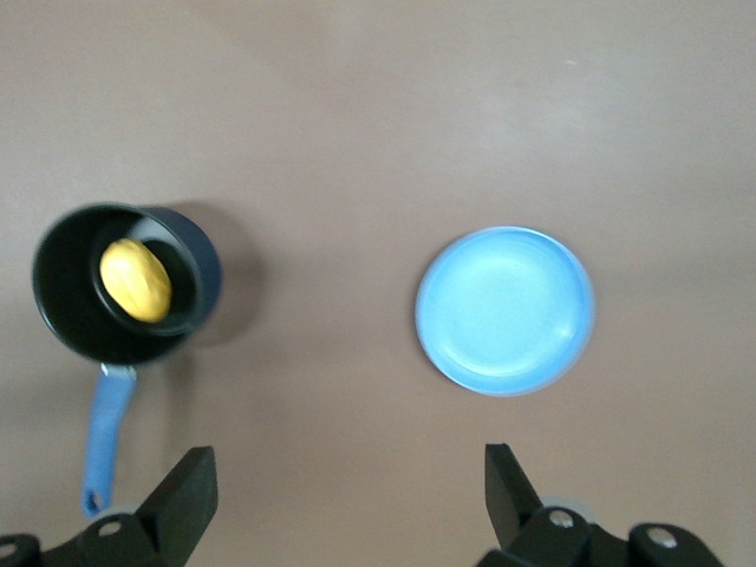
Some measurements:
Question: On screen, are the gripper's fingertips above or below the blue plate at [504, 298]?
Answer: The gripper's fingertips appear below the blue plate at [504, 298] in the 2D image.

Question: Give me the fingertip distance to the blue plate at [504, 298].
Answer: 405 millimetres away.

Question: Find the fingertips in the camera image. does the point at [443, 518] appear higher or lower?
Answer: The point at [443, 518] is lower in the camera image.

